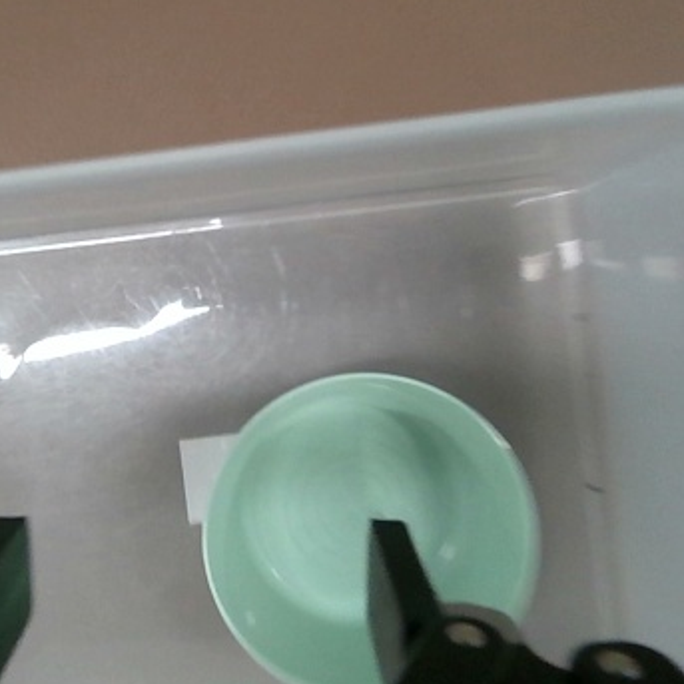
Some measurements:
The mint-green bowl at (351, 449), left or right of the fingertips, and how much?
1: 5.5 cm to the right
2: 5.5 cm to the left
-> 1
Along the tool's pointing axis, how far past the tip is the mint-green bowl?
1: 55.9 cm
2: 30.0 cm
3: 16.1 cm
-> 3
